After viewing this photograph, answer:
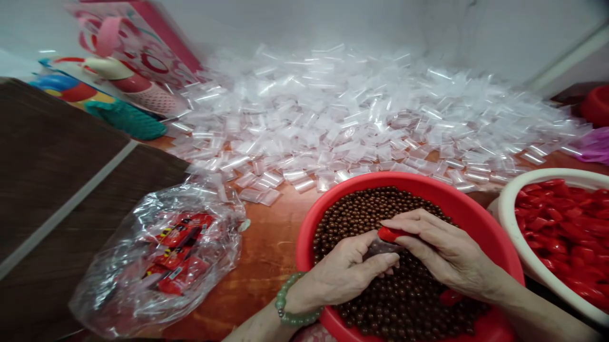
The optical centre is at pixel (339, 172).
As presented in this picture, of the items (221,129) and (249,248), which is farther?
(221,129)

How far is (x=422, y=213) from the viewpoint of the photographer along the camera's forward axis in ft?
0.564

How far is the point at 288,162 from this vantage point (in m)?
0.411

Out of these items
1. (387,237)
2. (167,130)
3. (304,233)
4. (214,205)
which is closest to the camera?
(387,237)

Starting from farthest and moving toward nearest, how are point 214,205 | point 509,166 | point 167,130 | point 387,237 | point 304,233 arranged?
point 167,130
point 509,166
point 214,205
point 304,233
point 387,237

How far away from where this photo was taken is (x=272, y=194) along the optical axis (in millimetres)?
390

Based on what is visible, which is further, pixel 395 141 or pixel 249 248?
pixel 395 141

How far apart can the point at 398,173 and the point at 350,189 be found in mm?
98

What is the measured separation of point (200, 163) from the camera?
0.427 meters

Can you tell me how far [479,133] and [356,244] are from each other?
57.0 centimetres

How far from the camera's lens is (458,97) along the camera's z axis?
469mm

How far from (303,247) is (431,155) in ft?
1.558

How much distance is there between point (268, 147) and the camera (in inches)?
16.84

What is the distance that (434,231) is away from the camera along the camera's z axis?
147 millimetres

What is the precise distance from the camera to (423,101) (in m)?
0.476

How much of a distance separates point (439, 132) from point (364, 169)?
0.296m

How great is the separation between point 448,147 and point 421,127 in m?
0.113

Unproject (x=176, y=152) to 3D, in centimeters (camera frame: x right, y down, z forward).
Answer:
(-47.9, -7.7, 45.0)

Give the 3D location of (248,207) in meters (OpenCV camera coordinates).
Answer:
(-0.228, 0.115, 0.382)

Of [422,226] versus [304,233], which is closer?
[422,226]

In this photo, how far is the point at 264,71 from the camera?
0.481 meters

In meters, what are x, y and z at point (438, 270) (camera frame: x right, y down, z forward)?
(0.094, 0.123, 0.146)

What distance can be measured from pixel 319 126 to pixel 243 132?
0.256 meters
